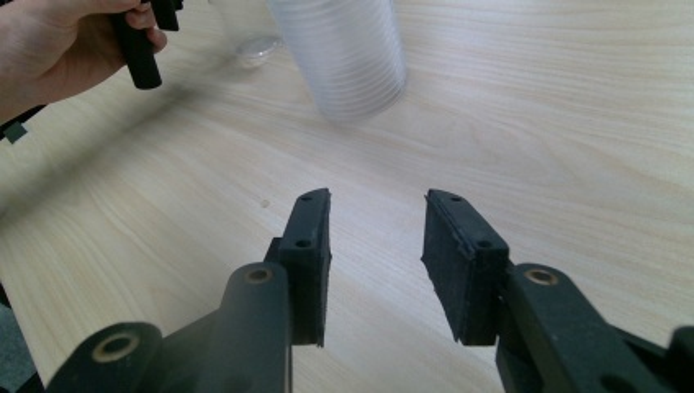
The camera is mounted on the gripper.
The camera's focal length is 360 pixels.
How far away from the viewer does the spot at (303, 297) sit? 7.6 centimeters
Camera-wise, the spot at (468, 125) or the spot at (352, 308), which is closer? the spot at (352, 308)
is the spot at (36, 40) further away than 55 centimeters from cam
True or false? false
